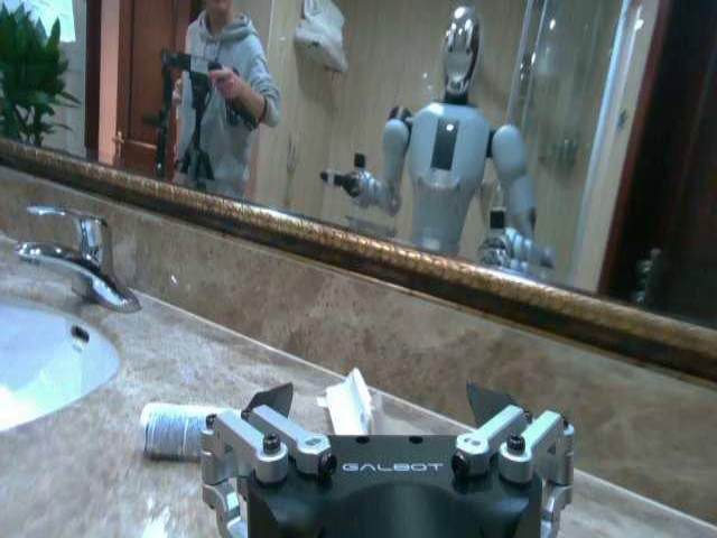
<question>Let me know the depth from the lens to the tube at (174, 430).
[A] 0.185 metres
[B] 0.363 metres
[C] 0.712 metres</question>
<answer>B</answer>
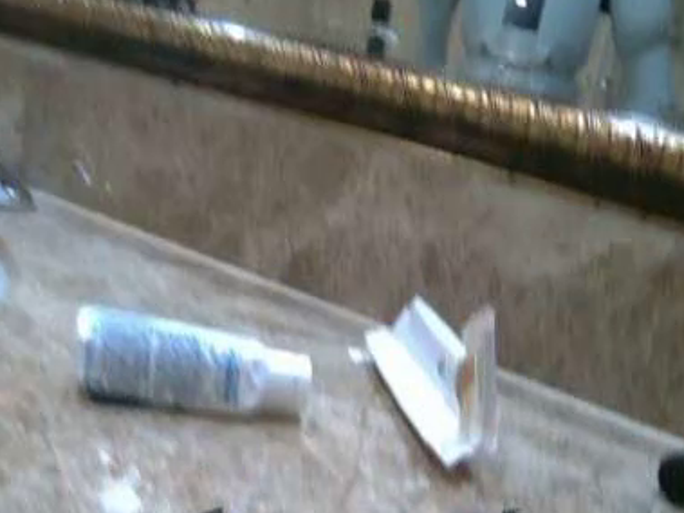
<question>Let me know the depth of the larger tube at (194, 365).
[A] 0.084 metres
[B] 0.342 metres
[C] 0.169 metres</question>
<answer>B</answer>
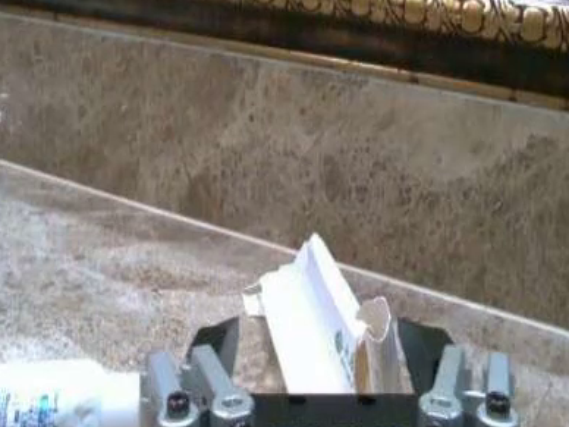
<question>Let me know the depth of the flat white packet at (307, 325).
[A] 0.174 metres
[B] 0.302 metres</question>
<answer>B</answer>
